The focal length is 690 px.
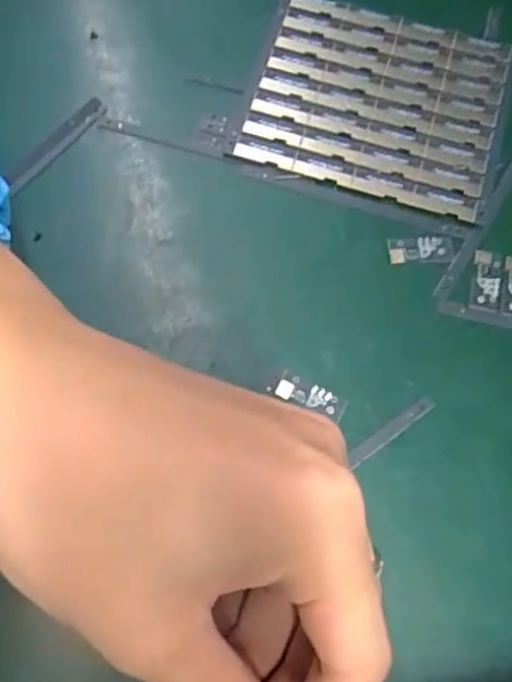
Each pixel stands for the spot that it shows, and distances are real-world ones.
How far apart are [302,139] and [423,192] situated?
55 mm

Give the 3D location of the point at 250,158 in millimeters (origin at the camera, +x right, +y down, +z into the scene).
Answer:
(-3, -76, 288)

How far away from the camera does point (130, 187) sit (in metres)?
0.28

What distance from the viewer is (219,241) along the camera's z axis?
27.7 cm

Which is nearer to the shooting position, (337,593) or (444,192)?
(337,593)

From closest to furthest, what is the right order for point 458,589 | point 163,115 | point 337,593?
point 337,593, point 458,589, point 163,115

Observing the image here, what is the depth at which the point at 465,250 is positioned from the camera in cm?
28.3

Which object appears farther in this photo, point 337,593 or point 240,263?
point 240,263

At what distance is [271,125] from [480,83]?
95 millimetres

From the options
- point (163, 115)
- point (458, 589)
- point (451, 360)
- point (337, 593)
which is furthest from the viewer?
point (163, 115)

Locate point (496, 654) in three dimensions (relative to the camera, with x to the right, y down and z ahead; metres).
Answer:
(0.078, 0.103, 0.232)

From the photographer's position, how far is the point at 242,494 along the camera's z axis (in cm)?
15.3

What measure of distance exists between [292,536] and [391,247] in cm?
15.7

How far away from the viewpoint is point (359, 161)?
291 mm

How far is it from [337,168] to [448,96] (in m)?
0.06

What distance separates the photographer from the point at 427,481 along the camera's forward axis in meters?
0.25

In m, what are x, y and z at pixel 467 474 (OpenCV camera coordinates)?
(0.076, 0.048, 0.255)

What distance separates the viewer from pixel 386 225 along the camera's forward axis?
0.28 meters

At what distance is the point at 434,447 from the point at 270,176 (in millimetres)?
126

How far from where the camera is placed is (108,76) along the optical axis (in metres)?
0.30

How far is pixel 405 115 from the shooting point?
11.84 inches

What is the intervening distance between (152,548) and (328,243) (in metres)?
0.16

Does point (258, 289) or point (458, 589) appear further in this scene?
point (258, 289)
